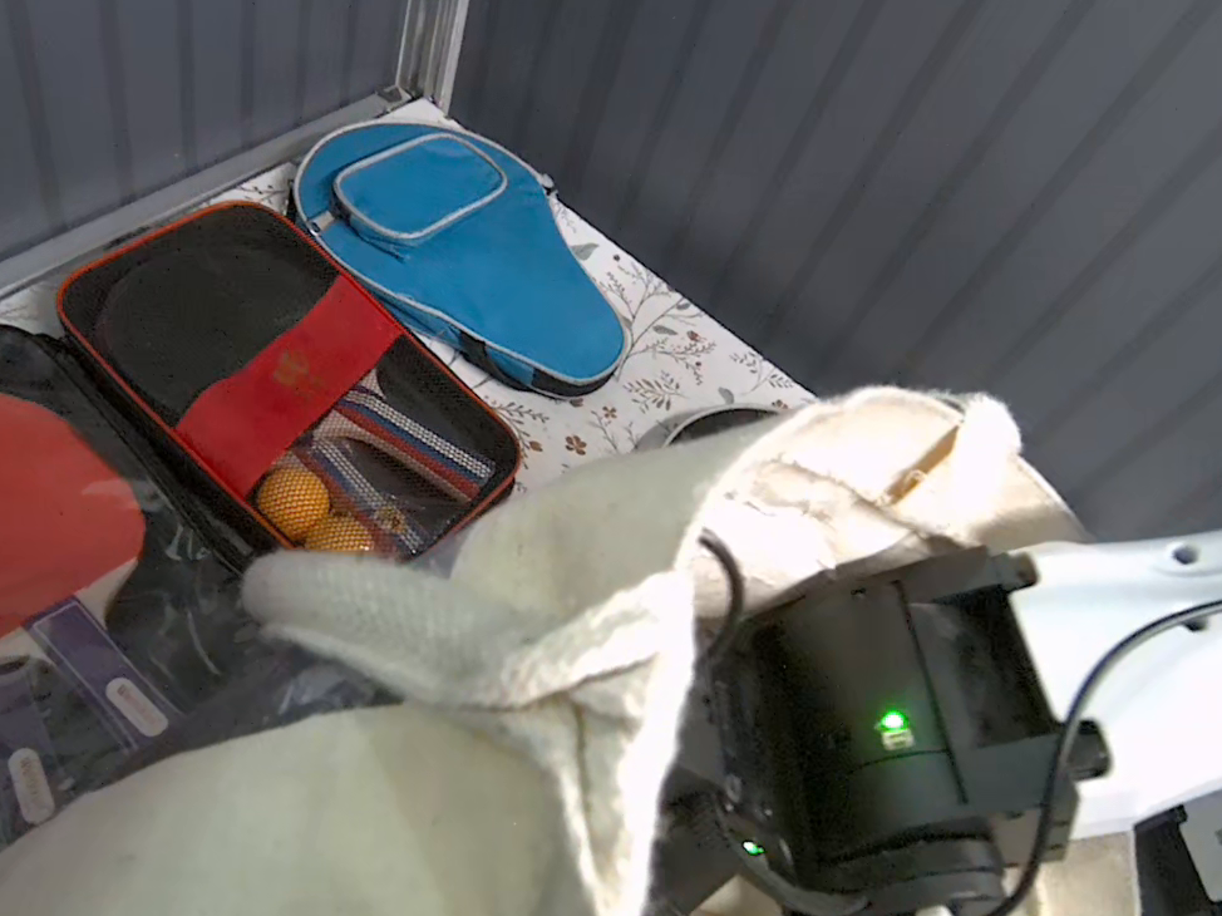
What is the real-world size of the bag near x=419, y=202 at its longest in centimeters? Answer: approximately 28.5 cm
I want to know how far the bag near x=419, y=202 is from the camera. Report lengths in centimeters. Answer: approximately 63.1 cm
